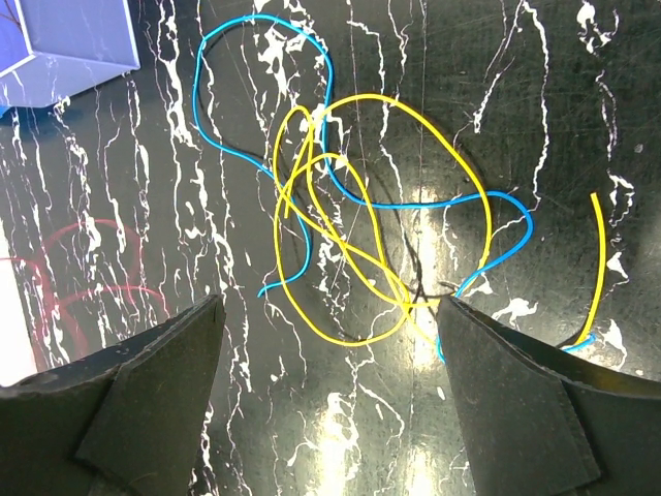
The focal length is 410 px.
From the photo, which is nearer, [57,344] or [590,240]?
[590,240]

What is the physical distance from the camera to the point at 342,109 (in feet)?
0.754

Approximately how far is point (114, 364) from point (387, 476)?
0.245 m

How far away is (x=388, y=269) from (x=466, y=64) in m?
0.106

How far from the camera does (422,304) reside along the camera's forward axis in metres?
0.226

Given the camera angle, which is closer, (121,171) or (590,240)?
(590,240)

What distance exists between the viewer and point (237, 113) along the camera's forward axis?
0.273m

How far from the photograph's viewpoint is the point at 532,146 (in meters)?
0.183

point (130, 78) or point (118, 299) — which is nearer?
point (130, 78)

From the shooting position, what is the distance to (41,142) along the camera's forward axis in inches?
16.93

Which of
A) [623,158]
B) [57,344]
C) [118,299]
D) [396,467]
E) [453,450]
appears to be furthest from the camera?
[57,344]

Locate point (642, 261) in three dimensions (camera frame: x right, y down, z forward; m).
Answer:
(0.131, 0.004, 0.170)

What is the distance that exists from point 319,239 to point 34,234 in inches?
16.90

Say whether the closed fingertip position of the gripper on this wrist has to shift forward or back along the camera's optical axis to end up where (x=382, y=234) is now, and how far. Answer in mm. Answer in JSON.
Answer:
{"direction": "forward", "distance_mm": 85}

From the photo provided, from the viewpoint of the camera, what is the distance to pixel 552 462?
0.073 meters

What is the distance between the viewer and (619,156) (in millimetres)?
166

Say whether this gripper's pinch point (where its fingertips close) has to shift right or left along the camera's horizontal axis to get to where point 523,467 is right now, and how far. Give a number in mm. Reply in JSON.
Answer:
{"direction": "right", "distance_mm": 41}

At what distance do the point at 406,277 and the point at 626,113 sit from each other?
12.6 cm

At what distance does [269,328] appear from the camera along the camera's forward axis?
30.4cm

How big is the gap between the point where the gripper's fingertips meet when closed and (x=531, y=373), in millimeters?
80

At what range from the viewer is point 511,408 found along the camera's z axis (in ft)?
0.292

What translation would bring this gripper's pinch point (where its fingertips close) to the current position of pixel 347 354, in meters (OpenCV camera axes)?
(0.010, 0.049, 0.120)

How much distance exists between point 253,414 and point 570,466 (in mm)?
309

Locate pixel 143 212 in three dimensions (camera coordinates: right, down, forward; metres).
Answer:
(-0.170, -0.036, 0.358)

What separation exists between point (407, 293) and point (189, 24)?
23.6 cm

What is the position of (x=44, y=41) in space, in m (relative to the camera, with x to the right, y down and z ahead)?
(-0.188, -0.136, 0.259)

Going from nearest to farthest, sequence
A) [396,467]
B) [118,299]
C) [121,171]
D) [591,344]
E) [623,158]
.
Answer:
1. [623,158]
2. [591,344]
3. [396,467]
4. [121,171]
5. [118,299]
